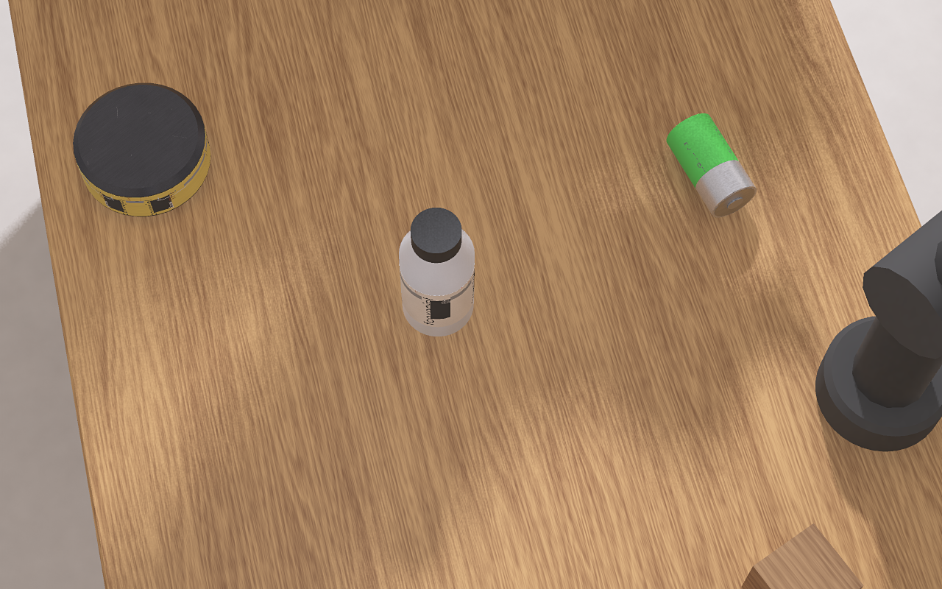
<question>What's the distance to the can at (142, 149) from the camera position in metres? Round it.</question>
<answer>1.10 m.</answer>
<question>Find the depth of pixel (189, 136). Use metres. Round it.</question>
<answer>1.11 m.</answer>
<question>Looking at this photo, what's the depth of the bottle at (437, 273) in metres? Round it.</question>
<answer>1.02 m.</answer>
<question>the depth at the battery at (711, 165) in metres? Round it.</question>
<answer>1.11 m.</answer>
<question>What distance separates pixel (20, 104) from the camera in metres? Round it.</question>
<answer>1.91 m.</answer>
